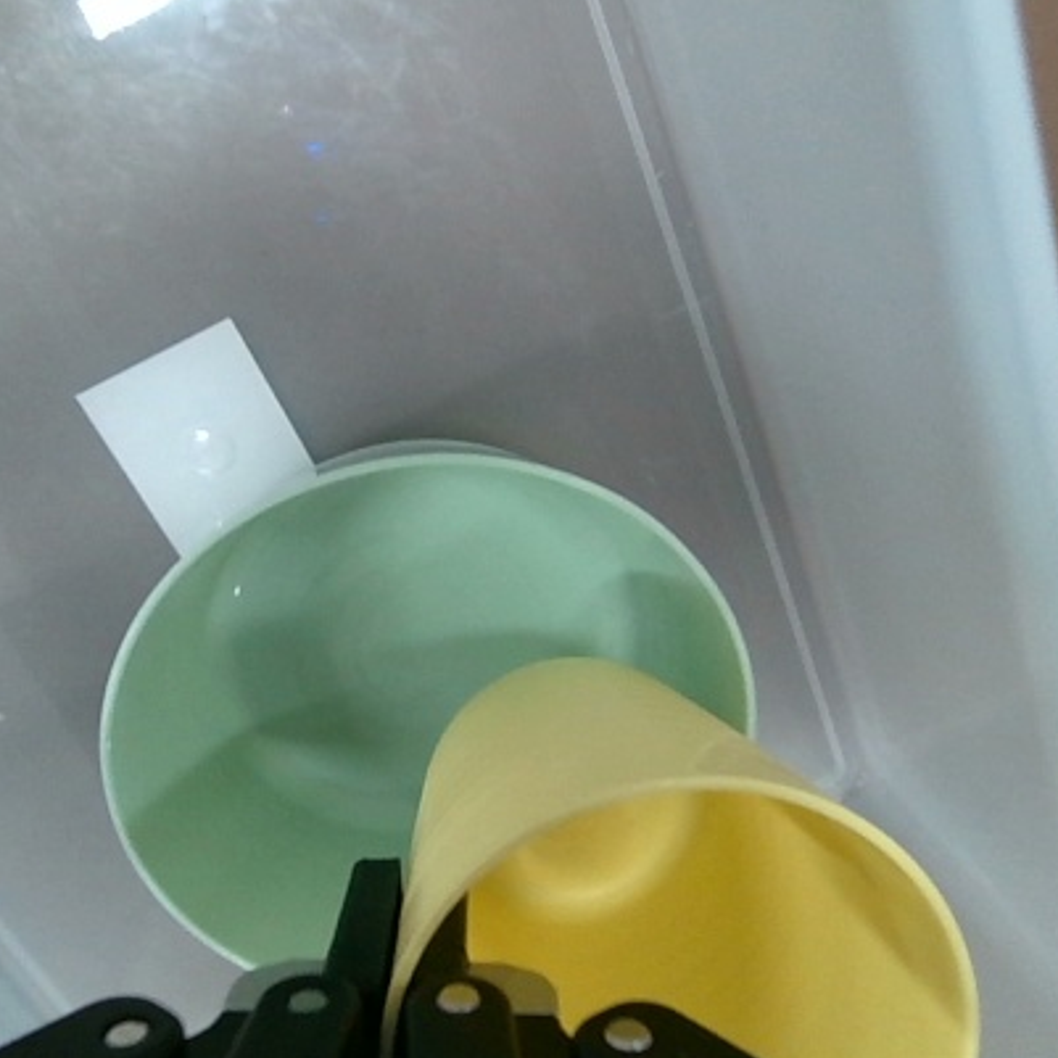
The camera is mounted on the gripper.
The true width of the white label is 35 mm.
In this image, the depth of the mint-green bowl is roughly 234 mm.
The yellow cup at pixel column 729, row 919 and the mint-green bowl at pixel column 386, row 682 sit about 89 mm from each other.
